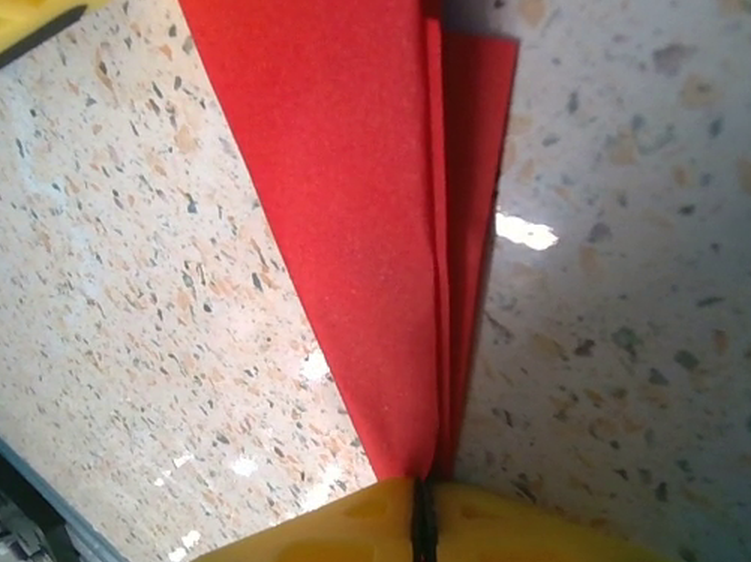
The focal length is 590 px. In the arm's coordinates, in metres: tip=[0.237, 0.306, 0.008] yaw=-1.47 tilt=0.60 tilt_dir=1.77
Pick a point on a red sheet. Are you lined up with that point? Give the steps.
Red sheet: at (345, 93)
Going straight down, the gripper lands at: (431, 500)
Error right in the picture ≈ -0.009 m
Error up in the picture ≈ 0.063 m
Picture right, in the arm's axes = (cos(yaw), sin(yaw)) = (cos(-1.47), sin(-1.47)) = (0.101, -0.995)
Picture up, in the arm's axes = (-sin(yaw), cos(yaw)) = (0.995, 0.101)
Move = error right × picture right + error up × picture up = -0.009 × (0.101, -0.995) + 0.063 × (0.995, 0.101) = (0.062, 0.015) m
Goal = tip + move = (0.237, 0.306) + (0.062, 0.015) = (0.299, 0.321) m
Distance to move = √(0.062² + 0.015²) = 0.064 m
Lined up (within 0.02 m)? 0.064 ≥ 0.02, so no
